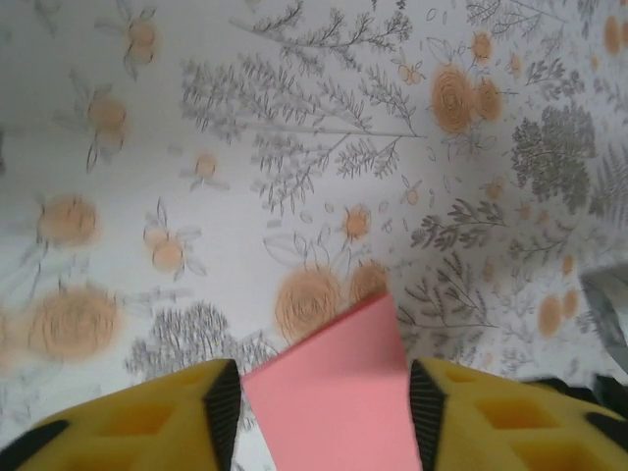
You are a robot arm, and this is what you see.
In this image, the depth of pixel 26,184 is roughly 0.137 metres.
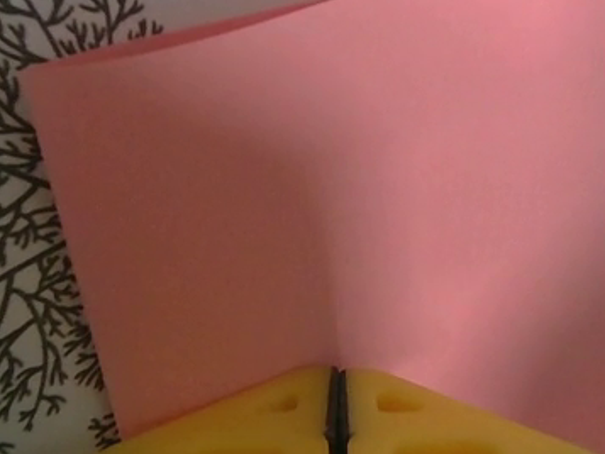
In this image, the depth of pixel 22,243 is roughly 0.067 metres.
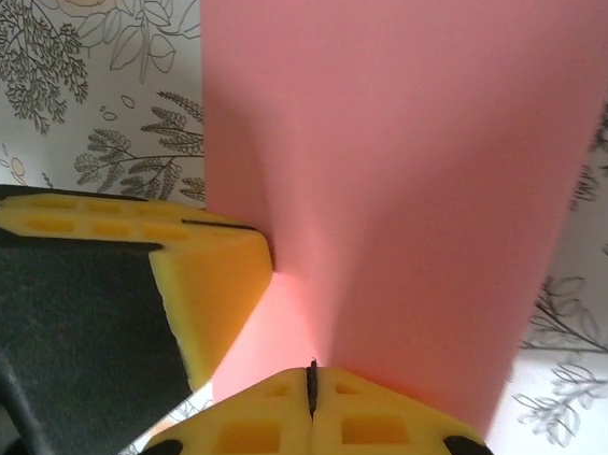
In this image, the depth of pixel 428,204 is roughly 0.095 metres.
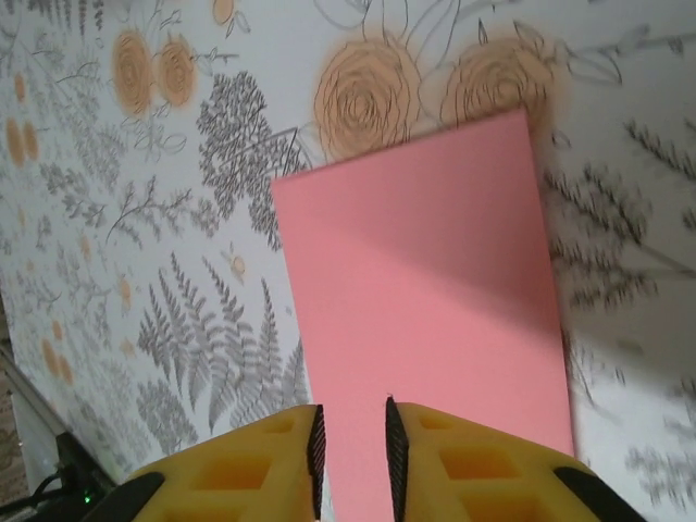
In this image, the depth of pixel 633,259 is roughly 0.095 metres.
